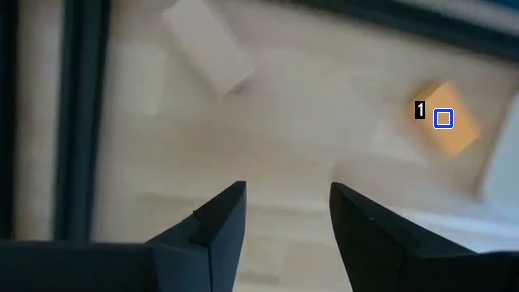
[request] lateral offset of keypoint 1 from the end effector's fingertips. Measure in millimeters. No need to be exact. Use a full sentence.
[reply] The sideways correction needed to align the end effector with keypoint 1 is 150 millimetres right.
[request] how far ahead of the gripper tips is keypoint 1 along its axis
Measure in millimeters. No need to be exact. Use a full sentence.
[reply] The forward distance from the fingertips along the approach axis to keypoint 1 is 129 millimetres.
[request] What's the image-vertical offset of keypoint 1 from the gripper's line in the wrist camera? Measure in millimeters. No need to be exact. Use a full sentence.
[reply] In gripper coordinates, the vertical delta from the gripper's pointing axis to keypoint 1 is 2 millimetres up.
